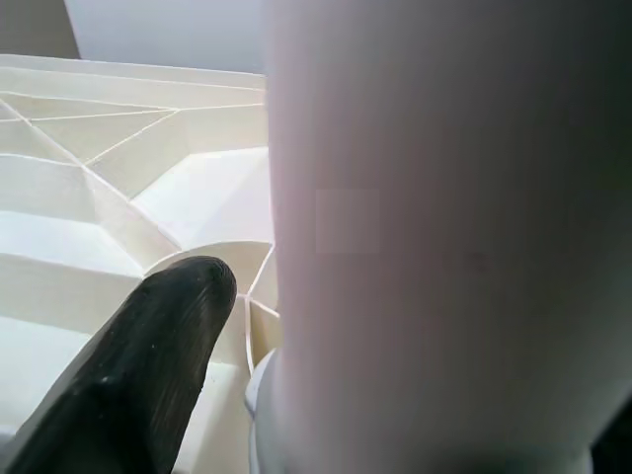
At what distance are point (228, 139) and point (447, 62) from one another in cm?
25.3

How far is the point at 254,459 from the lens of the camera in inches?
2.76

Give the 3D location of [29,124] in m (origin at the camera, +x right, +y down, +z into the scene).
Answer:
(-0.175, -0.065, 0.242)

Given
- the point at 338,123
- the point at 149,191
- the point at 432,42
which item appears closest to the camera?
the point at 432,42

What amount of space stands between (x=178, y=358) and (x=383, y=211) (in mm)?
41

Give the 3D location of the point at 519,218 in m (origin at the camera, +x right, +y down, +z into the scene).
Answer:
(0.022, -0.001, 0.043)

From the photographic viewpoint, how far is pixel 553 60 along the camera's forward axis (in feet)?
0.126

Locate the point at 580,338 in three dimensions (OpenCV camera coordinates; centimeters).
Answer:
(3.3, 1.3, 4.9)

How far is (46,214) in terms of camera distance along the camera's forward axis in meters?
0.205

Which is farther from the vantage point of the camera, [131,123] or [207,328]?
[131,123]

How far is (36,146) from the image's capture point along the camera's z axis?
23.7 cm

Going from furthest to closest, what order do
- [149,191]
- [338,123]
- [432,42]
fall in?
[149,191]
[338,123]
[432,42]

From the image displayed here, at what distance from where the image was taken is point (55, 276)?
13.9 centimetres

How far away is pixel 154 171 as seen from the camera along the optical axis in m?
0.245

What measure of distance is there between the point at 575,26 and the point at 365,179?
0.025 m

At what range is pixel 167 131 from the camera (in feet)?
0.848

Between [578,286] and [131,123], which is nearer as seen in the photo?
[578,286]

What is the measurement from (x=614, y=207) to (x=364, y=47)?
0.108ft

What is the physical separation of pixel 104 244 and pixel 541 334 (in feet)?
0.623

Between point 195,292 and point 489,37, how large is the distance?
6.1 centimetres

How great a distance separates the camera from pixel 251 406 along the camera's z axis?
79mm

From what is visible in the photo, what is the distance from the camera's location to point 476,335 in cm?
4.8

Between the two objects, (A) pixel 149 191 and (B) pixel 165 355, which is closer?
(B) pixel 165 355
